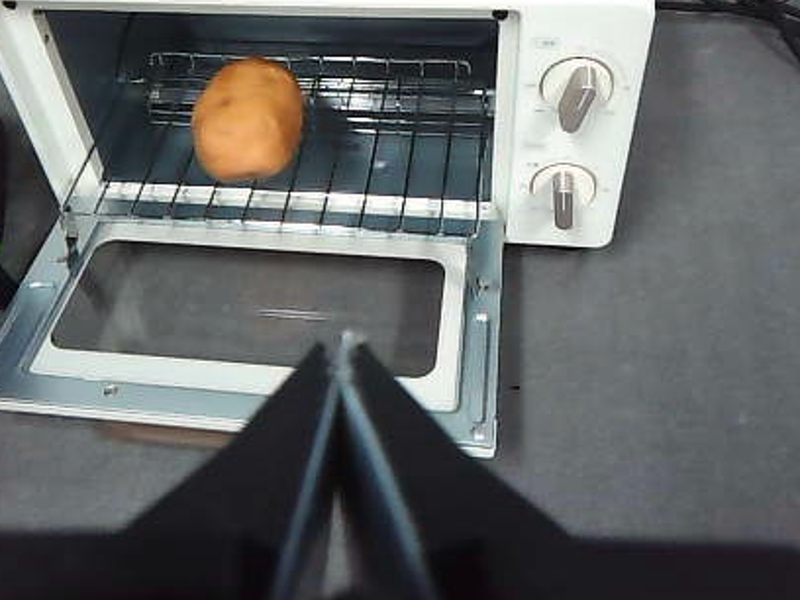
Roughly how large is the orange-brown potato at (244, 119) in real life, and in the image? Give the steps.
Physical span ≈ 6.4 cm
Opposite edges: (193, 119), (302, 119)
Apparent span = 302 − 193 = 109 px
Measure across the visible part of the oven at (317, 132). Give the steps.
Physical span ≈ 35.8 cm
Opposite edges: (24, 124), (628, 142)
Apparent span = √((628 − 24)² + (142 − 124)²) = 604 px
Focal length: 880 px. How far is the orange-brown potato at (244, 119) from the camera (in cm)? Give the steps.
Distance = focal length × physical span / apparent span = 880 × 6.4 / 109 = 51.7 cm
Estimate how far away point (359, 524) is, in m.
0.104
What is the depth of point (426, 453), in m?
0.094
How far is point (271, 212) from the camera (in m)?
0.577
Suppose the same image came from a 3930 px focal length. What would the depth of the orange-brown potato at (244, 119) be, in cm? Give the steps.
Distance = focal length × physical span / apparent span = 3930 × 6.4 / 109 = 230.8 cm
